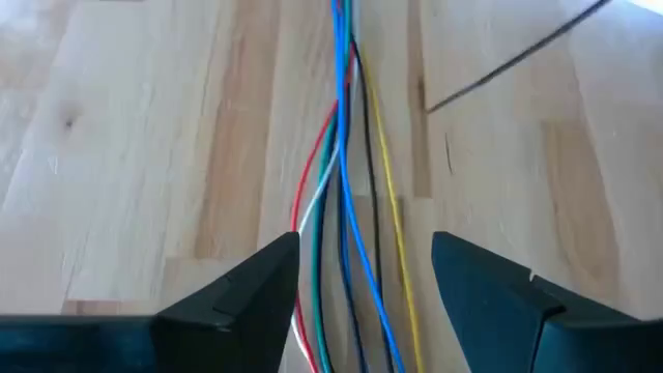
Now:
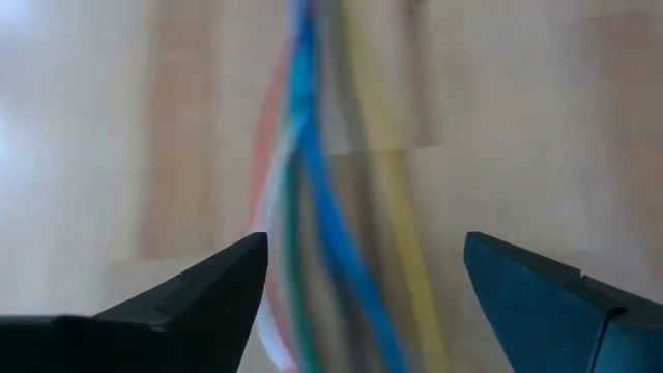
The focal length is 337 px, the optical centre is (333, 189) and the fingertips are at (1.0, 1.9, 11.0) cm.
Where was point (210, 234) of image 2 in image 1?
[251, 243]
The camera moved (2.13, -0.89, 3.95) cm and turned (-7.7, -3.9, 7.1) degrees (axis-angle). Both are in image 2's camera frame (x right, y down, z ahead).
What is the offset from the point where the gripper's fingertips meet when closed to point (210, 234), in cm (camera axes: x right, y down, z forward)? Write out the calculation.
Match in image 1: (251, 243)
Lens distortion: small
With the camera's turn undone = (251, 243) rotated by (7.7, 3.9, -7.1) degrees = (280, 205)
Parallax in x = 280 - 210 = 70 px
Pixels from centre = 280 - 333 = -53 px
Depth = (focal length * move right - pixels from centre * move ahead) / parallax = (337 * 2.13 - (-53) * 3.95) / 70 = (717.81 - (-209.35)) / 70 = 927.16 / 70 = 13.2 cm
Right of the camera = (x - centre x) * depth / focal length = (210 - 333) * 13.2 / 337 = -4.8 cm
Down from the camera = (y - centre y) * depth / focal length = (234 - 189) * 13.2 / 337 = 1.8 cm
Offset = (right, down, depth) - fingertips = (-4.8, 1.8, 13.2) - (1.0, 1.9, 11.0) = (-5.8, -0.1, 2.2) cm
Between the fingers? no
